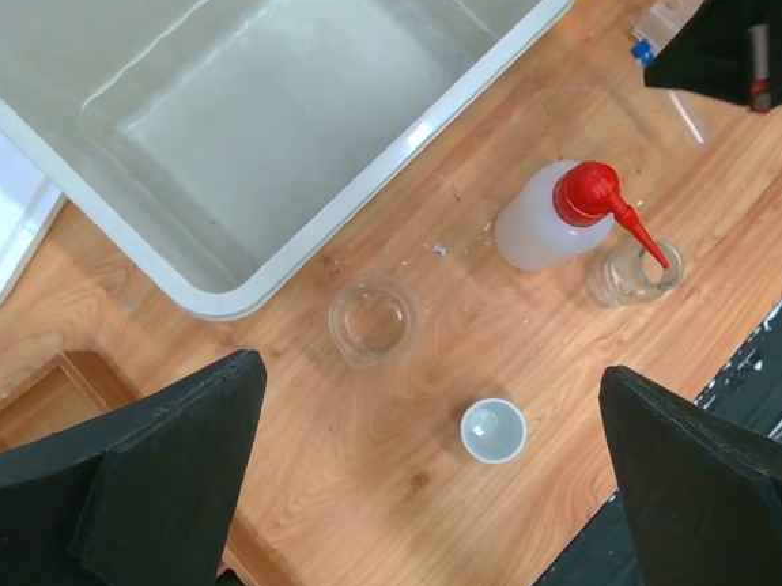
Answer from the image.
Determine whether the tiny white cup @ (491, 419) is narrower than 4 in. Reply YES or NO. YES.
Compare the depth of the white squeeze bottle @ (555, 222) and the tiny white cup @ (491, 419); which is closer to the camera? Between the white squeeze bottle @ (555, 222) and the tiny white cup @ (491, 419), the one closer to the camera is the white squeeze bottle.
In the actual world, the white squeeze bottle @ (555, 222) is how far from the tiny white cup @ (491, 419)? Going straight from the white squeeze bottle @ (555, 222) to the tiny white cup @ (491, 419) covers 6.1 in.
